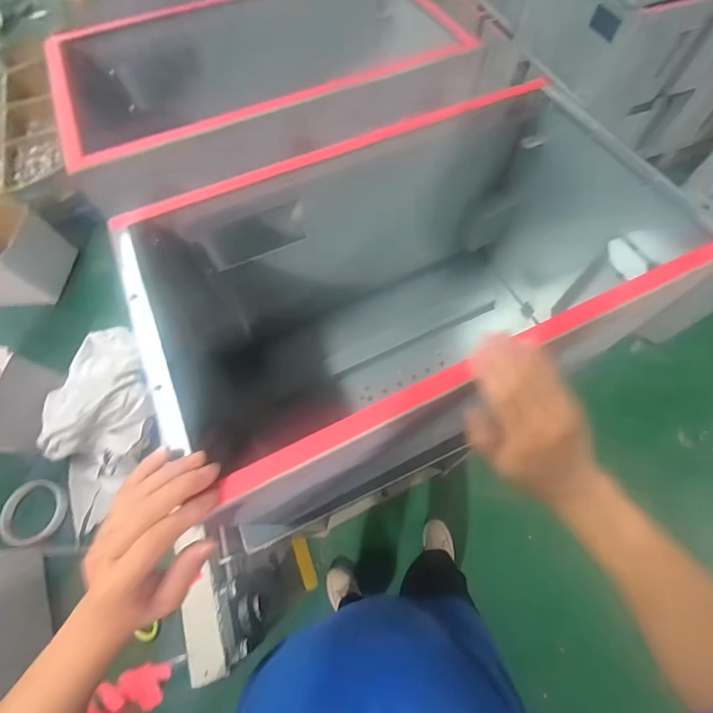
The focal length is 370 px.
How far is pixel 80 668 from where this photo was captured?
241 millimetres

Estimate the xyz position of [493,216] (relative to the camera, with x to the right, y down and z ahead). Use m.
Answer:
(0.238, -0.243, 0.618)

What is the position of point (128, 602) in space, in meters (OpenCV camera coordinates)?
(-0.136, 0.148, 0.227)

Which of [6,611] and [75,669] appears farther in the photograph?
[6,611]

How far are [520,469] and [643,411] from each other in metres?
1.39

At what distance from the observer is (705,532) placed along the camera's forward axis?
1212 mm

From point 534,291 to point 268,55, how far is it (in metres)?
0.70

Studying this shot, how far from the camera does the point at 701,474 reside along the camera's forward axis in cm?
123.1

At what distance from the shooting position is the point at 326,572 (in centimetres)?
113.4

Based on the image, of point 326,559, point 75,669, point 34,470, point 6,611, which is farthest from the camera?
point 326,559

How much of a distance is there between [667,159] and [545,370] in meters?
2.18

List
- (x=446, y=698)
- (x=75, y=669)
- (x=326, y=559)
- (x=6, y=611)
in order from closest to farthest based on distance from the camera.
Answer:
1. (x=75, y=669)
2. (x=446, y=698)
3. (x=6, y=611)
4. (x=326, y=559)

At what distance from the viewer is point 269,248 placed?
0.52 metres

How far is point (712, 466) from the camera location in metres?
1.22

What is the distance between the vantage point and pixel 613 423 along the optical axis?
1347mm

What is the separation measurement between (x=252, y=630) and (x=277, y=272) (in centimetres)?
48.8

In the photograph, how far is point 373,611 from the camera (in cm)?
41.8

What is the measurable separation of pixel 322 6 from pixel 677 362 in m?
1.51

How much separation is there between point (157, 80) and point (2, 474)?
0.71 m

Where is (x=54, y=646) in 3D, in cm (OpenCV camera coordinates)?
(-20.3, 19.5, 25.6)

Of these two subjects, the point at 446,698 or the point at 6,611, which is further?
the point at 6,611

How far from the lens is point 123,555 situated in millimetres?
223
